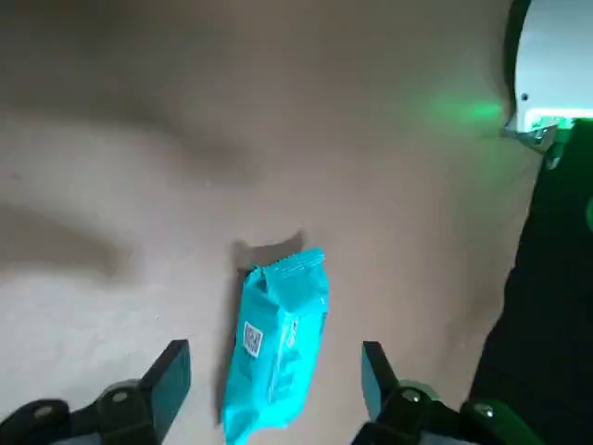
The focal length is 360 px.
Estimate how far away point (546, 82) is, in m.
0.353
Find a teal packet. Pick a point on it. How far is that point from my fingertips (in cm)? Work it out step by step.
Where the fingertips would meet: at (278, 349), depth ≈ 15.6 cm
Teal packet: at (284, 297), depth ≈ 19.8 cm
Forward = object depth - fingertip depth = 19.8 - 15.6 = 4.2 cm
Right of the fingertips ≈ 0.1 cm
Down from the fingertips ≈ -1.4 cm
Straight-line distance = √(forward² + right² + down²) = √(4.2² + 0.1² + (-1.4)²) = 4.4 cm
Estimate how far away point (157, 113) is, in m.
0.153
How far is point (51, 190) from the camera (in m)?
0.135
